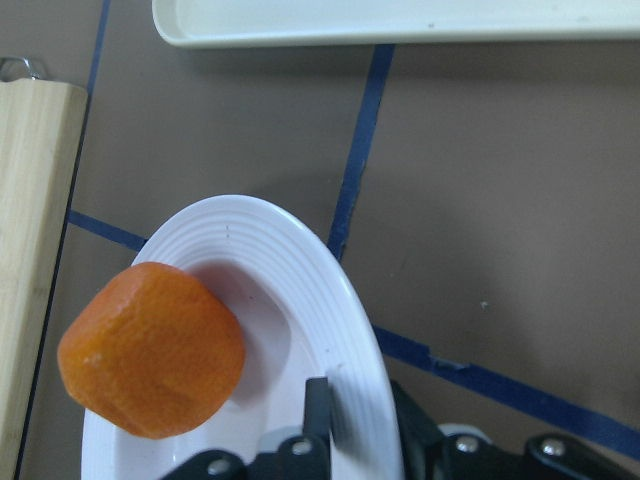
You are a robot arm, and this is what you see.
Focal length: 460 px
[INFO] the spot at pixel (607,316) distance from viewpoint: 152 mm
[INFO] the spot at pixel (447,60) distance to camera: 188 mm
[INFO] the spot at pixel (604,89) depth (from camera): 156 mm
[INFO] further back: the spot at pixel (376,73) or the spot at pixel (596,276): the spot at pixel (376,73)
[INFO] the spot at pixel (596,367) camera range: 153 mm
